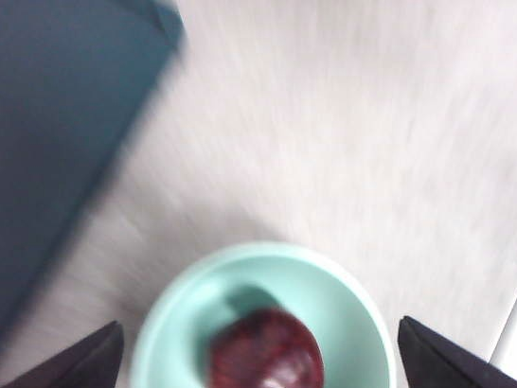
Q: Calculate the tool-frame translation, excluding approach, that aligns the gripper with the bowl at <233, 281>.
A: Left 0.018 metres and down 0.043 metres
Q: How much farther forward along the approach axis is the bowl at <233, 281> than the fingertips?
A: 0.113 metres
